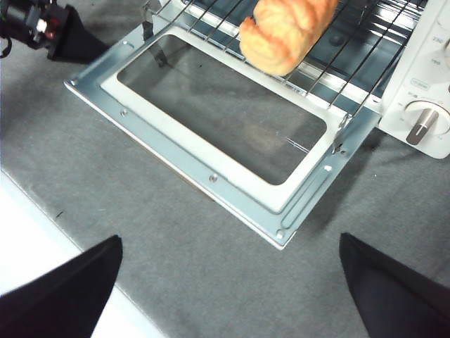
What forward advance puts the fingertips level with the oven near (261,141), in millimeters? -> Approximately 243 millimeters.
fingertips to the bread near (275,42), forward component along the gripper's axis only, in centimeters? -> 17.1 centimeters forward.
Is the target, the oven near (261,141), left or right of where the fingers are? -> I'd say right.
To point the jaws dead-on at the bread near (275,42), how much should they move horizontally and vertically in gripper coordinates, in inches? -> The gripper should go 1.4 inches to the right and 2.9 inches up.
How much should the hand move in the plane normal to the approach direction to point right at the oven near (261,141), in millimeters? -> To center the oven near (261,141) on the tool axis, the gripper moves 35 millimeters to the right and 30 millimeters down.
